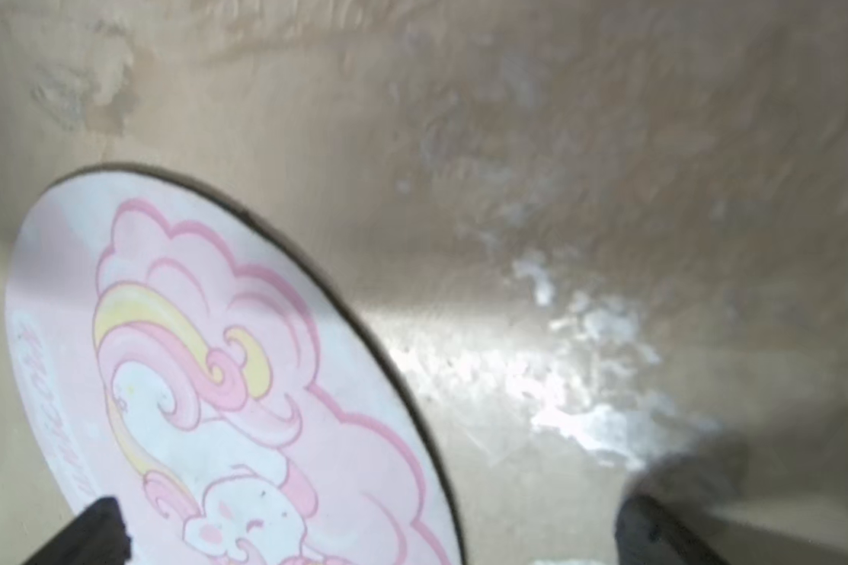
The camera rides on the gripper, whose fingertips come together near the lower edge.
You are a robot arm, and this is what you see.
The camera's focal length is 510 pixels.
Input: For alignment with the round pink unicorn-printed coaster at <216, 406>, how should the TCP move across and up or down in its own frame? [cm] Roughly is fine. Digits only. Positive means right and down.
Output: (-5, 2)
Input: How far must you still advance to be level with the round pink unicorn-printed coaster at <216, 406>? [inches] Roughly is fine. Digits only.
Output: 2
